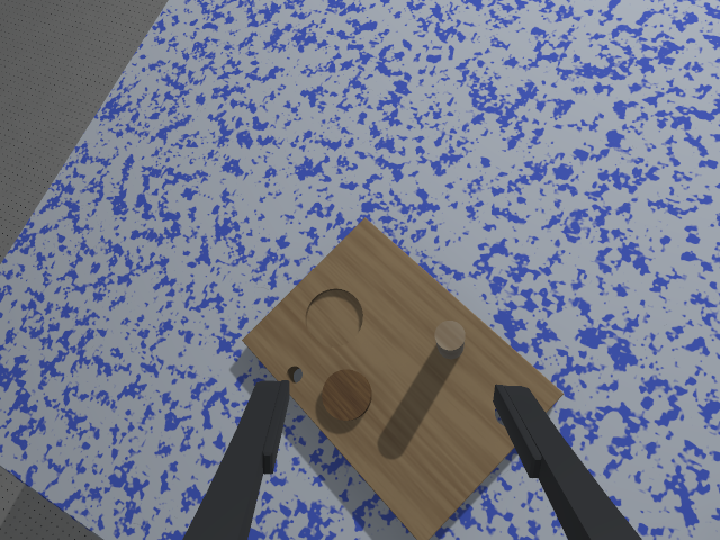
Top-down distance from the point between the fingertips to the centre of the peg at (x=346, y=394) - 0.053 m
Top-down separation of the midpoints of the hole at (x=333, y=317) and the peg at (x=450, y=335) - 0.078 m
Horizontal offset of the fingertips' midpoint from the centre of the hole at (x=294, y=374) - 0.090 m
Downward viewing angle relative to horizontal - 71 deg
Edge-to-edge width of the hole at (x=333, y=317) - 0.039 m
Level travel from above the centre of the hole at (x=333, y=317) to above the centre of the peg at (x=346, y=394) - 0.051 m
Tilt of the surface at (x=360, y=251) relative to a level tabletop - 0 deg
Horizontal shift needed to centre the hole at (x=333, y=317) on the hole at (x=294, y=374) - 0.045 m
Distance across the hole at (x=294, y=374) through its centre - 0.011 m
